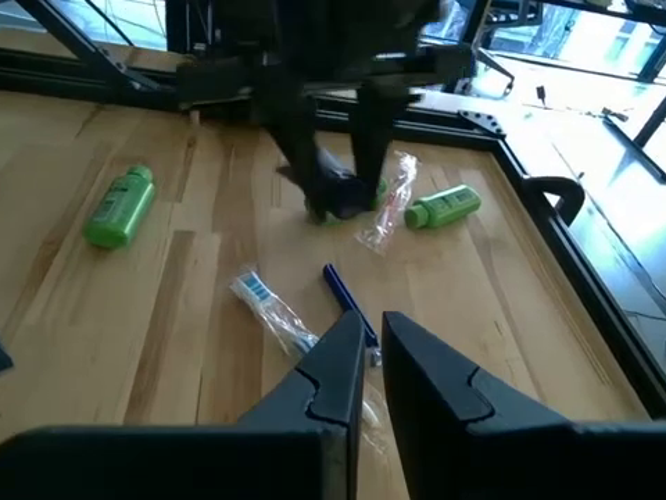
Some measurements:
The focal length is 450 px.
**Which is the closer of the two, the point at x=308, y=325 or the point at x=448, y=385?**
The point at x=448, y=385

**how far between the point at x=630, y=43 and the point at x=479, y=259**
3999 millimetres

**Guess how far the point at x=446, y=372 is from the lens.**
73 millimetres

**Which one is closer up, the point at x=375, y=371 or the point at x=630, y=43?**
The point at x=375, y=371

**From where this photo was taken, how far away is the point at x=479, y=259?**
475 millimetres

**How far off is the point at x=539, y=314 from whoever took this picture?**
431 millimetres

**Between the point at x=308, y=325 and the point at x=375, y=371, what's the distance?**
66 millimetres

